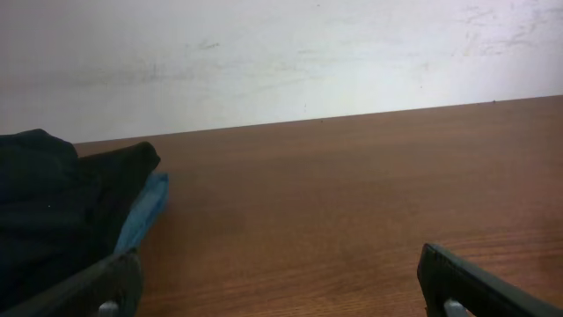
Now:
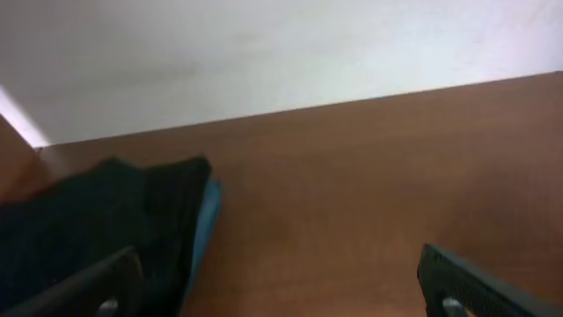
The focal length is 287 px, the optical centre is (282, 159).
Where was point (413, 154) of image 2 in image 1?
[373, 159]
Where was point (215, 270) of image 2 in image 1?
[149, 265]
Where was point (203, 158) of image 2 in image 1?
[149, 143]
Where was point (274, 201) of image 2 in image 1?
[227, 198]
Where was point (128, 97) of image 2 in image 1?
[79, 100]
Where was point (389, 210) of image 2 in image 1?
[351, 203]
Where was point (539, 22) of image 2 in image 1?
[472, 56]
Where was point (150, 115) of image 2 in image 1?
[101, 123]
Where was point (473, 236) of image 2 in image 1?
[439, 224]
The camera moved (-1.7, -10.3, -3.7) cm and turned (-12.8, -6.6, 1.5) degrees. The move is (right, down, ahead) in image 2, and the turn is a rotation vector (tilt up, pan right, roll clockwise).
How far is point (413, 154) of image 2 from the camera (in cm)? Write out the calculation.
Match in image 1: (373, 159)
Lens distortion: small
Without the rotation = (373, 159) rotated by (12.8, 6.6, -1.5) degrees = (413, 89)
Parallax in y = 89 − 154 = -65 px
Pixels from centre = 89 − 159 = -70 px
Depth = (focal length × move down − pixels from centre × move ahead) / parallax = (287 × (-10.3) − (-70) × (-3.7)) / (-65) = (-2956.1 − 259) / (-65) = -3215.1 / (-65) = 49.5 cm
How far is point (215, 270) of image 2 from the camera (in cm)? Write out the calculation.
Match in image 1: (149, 265)
Lens distortion: small
Without the rotation = (149, 265) rotated by (12.8, 6.6, -1.5) degrees = (195, 196)
Parallax in y = 196 − 270 = -74 px
Pixels from centre = 196 − 159 = 37 px
Depth = (focal length × move down − pixels from centre × move ahead) / parallax = (287 × (-10.3) − 37 × (-3.7)) / (-74) = (-2956.1 − (-136.9)) / (-74) = -2819.2 / (-74) = 38.1 cm
